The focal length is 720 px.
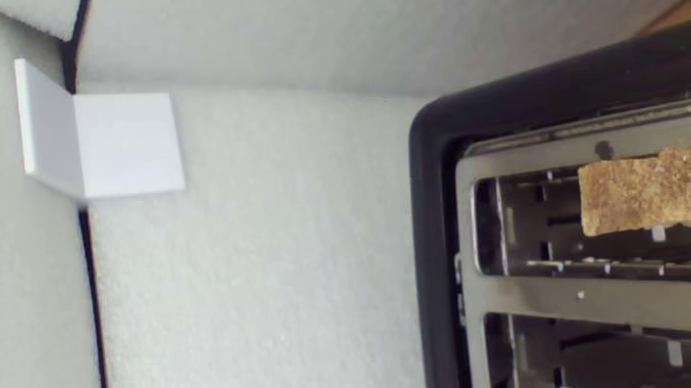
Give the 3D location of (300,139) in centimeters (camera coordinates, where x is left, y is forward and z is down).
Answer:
(3.4, 54.8, -4.1)

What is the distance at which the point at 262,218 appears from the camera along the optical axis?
510 mm

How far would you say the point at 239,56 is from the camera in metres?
0.52

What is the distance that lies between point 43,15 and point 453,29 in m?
0.27

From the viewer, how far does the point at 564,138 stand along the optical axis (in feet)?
1.13

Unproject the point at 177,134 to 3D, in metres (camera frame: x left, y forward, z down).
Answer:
(0.114, 0.513, -0.041)

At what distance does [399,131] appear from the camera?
1.916 feet

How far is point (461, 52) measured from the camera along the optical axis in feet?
1.82

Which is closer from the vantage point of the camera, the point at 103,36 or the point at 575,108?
the point at 575,108

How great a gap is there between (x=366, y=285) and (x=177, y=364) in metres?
0.14

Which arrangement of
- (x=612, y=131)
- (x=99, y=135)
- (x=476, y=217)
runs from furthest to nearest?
(x=99, y=135) → (x=476, y=217) → (x=612, y=131)

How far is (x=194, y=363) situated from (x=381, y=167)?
202 millimetres

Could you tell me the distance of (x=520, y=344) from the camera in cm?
40.3

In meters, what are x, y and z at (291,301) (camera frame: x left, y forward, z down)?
(0.036, 0.492, 0.071)

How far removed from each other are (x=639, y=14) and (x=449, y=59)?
0.15 m

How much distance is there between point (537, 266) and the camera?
1.305 feet

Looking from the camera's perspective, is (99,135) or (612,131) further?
(99,135)

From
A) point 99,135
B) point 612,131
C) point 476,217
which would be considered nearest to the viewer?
point 612,131

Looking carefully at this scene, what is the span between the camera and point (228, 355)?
0.46 metres

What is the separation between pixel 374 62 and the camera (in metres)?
0.55

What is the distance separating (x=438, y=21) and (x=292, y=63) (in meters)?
0.11

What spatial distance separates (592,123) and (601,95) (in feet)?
0.05
